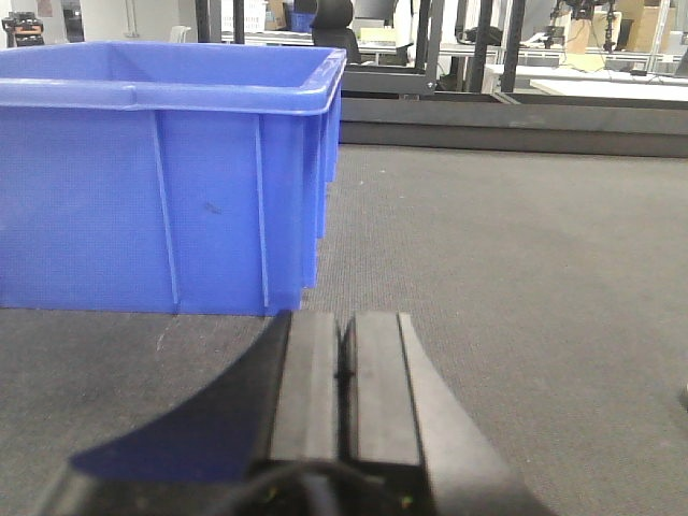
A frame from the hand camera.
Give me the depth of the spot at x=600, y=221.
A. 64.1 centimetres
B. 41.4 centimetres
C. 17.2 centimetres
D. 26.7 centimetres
A
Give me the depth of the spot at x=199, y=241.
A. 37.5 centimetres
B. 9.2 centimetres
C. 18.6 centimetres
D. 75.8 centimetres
A
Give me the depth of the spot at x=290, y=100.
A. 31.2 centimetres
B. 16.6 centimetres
A
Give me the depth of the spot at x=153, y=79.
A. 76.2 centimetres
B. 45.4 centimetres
A
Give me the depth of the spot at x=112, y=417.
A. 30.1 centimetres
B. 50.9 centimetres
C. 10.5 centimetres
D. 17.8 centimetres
A
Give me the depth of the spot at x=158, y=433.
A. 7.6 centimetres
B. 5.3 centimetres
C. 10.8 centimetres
A
